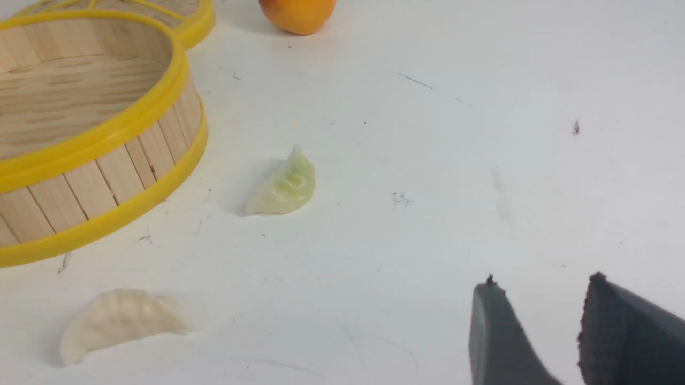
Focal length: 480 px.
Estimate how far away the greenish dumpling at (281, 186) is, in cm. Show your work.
Physical size ≈ 2.8 cm
Endpoints: (269, 176), (302, 205)
Size in the image = √((302 - 269)² + (205 - 176)²) = 44 px
Distance from the camera = focal length · physical size / size in the image = 480 · 2.8 / 44 = 30.5 cm
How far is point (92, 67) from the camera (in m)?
0.407
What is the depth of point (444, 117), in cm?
38.2
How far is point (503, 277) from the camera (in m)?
0.267
